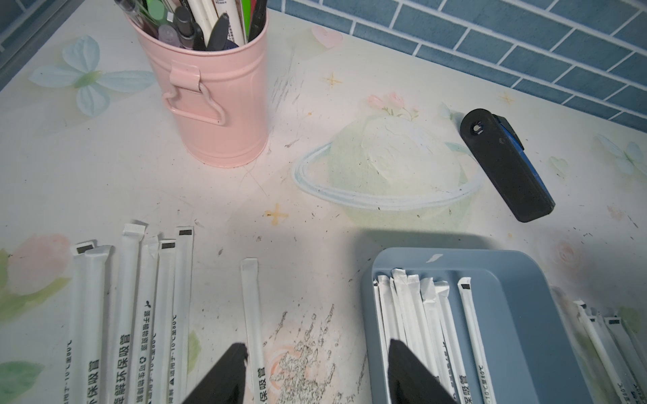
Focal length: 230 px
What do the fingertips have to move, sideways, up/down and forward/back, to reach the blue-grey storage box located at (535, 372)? Right 0.217 metres, down 0.141 metres and forward 0.071 metres.
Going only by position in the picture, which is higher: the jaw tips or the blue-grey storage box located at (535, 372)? The jaw tips.
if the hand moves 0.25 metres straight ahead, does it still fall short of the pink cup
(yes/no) No.
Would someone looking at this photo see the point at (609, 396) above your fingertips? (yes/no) No.
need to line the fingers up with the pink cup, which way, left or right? Left.
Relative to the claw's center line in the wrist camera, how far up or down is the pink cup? Up 0.093 metres.
